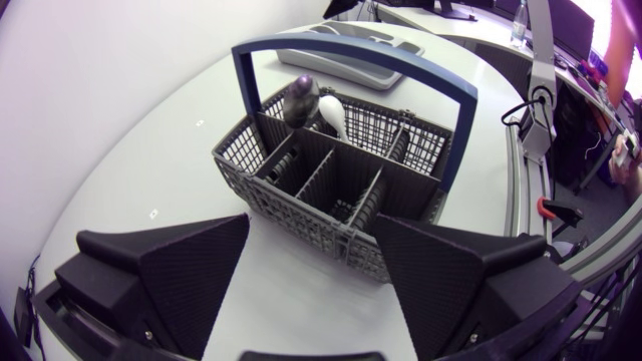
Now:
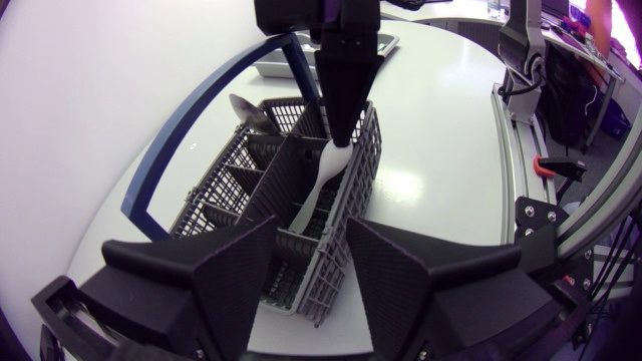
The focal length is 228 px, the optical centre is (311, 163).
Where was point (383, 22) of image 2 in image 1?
[409, 30]
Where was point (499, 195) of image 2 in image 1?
[501, 226]
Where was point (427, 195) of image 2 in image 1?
hidden
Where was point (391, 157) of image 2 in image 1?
hidden
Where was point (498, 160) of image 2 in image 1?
[504, 193]
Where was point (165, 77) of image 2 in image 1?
[179, 46]
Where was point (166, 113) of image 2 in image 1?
[173, 83]
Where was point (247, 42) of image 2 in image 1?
[267, 24]
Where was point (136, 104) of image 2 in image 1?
[145, 69]
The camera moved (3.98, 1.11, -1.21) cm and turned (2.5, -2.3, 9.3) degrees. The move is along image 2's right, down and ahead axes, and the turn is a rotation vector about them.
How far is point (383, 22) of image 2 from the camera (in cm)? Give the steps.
Same point in image 1: (409, 30)
Lens distortion: too large to triangulate
Depth by eye ≈ 76.2 cm
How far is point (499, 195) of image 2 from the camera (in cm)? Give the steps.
Same point in image 1: (501, 226)
Lens distortion: too large to triangulate
Depth by eye ≈ 23.5 cm
